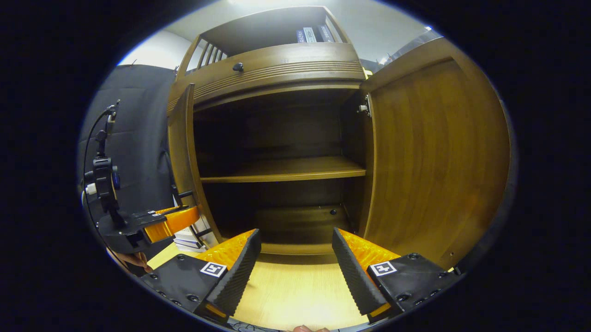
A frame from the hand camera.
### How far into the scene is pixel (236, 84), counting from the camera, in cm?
28.0 centimetres.

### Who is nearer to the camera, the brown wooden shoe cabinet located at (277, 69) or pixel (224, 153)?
The brown wooden shoe cabinet located at (277, 69).

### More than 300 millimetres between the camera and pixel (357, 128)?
Yes.

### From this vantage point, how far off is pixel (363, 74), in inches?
9.7 inches.

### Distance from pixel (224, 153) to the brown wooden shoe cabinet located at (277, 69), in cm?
55.3 centimetres.

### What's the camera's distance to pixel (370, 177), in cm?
30.2 centimetres.

